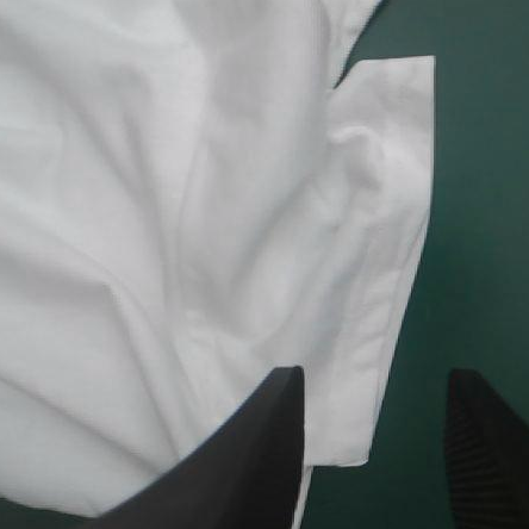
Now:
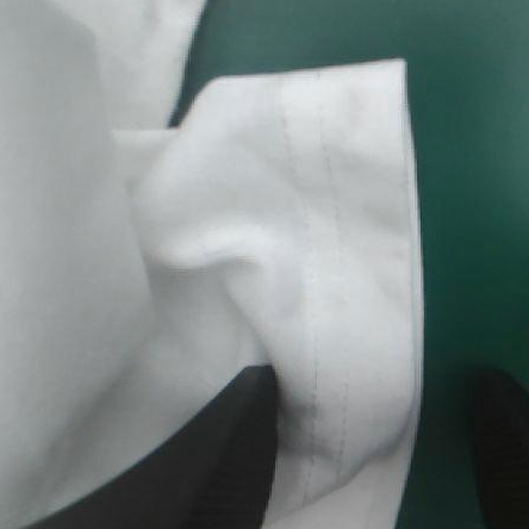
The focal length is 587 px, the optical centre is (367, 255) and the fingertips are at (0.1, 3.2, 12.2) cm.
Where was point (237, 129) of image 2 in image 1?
[372, 80]
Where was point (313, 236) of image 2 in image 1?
[389, 132]
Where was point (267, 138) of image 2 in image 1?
[378, 83]
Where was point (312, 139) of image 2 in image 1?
[396, 83]
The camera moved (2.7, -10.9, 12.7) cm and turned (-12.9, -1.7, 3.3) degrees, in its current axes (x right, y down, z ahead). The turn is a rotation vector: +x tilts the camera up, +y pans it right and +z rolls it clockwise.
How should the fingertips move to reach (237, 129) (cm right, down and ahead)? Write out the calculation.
Match in image 1: (372, 80)
Lens distortion: small
With the camera's turn undone = (372, 80) rotated by (12.9, 1.7, -3.3) degrees = (376, -78)
Disparity in y = -78 − 129 = -207 px
Pixels from centre = -78 − 255 = -333 px
Depth = (focal length × move down − pixels from centre × move ahead) / disparity = (587 × (-10.9) − (-333) × 12.7) / (-207) = (-6398.3 − (-4229.1)) / (-207) = -2169.2 / (-207) = 10.5 cm
Right of the camera = (x − centre x) × depth / focal length = (237 − 367) × 10.5 / 587 = -2.3 cm
Down from the camera = (y − centre y) × depth / focal length = (129 − 255) × 10.5 / 587 = -2.3 cm
From the fingertips = (right, down, depth) − fingertips = (-2.3, -2.3, 10.5) − (0.1, 3.2, 12.2) = (-2.4, -5.5, -1.7) cm
Between the fingers? no
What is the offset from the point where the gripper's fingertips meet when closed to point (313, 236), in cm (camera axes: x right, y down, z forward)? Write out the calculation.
Match in image 1: (389, 132)
Lens distortion: small
With the camera's turn undone = (389, 132) rotated by (12.9, 1.7, -3.3) degrees = (397, -17)
Disparity in y = -17 − 236 = -253 px
Pixels from centre = -17 − 255 = -272 px
Depth = (focal length × move down − pixels from centre × move ahead) / disparity = (587 × (-10.9) − (-272) × 12.7) / (-253) = (-6398.3 − (-3454.4)) / (-253) = -2943.9 / (-253) = 11.6 cm
Right of the camera = (x − centre x) × depth / focal length = (313 − 367) × 11.6 / 587 = -1.1 cm
Down from the camera = (y − centre y) × depth / focal length = (236 − 255) × 11.6 / 587 = -0.4 cm
From the fingertips = (right, down, depth) − fingertips = (-1.1, -0.4, 11.6) − (0.1, 3.2, 12.2) = (-1.2, -3.6, -0.6) cm
Between the fingers? no
